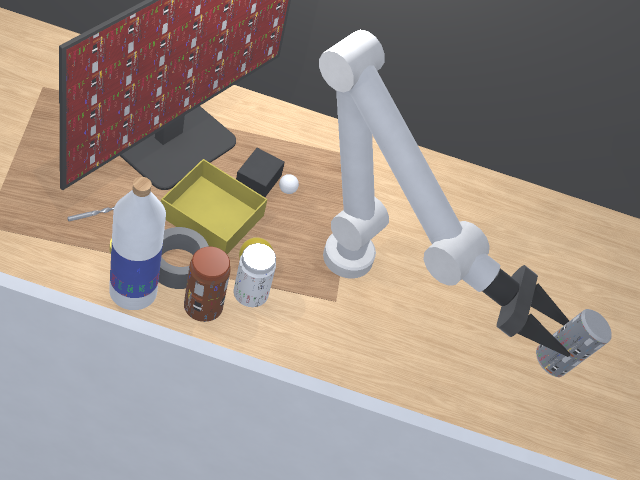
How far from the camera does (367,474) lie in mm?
1604

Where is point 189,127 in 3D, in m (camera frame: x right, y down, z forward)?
(-0.271, -0.234, 2.333)

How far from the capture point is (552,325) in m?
2.21

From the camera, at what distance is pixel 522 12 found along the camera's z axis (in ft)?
7.50

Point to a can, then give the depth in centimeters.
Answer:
(575,342), 186.2 centimeters

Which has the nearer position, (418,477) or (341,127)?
(418,477)

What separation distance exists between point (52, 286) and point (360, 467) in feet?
2.47

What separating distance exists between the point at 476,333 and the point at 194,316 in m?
0.54

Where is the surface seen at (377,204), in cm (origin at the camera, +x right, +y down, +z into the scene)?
(10.8, -6.7, 210.6)

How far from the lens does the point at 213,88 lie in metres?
2.28

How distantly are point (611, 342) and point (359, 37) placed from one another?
81.3 cm

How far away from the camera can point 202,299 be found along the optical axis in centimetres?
200.3

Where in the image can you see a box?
(260, 172)

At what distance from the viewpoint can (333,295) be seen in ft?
7.07

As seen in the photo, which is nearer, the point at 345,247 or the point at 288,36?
the point at 345,247

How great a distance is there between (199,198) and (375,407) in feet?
2.87

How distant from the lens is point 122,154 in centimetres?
225.7

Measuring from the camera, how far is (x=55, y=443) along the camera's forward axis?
180.3 cm

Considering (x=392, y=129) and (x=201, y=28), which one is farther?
(x=201, y=28)
